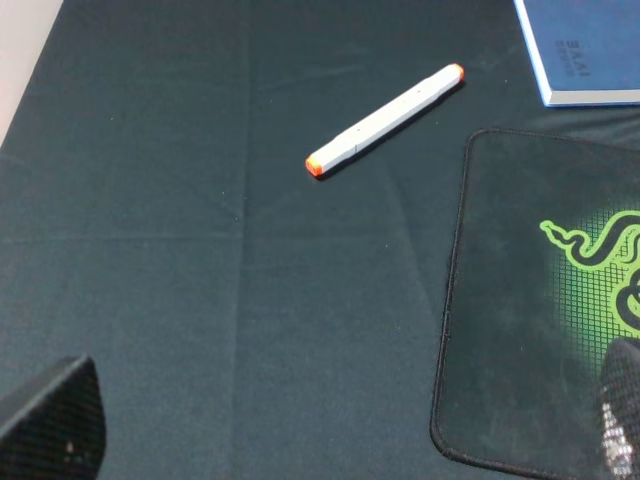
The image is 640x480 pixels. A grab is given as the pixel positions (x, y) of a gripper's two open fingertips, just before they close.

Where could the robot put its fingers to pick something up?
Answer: [[371, 107], [406, 135]]

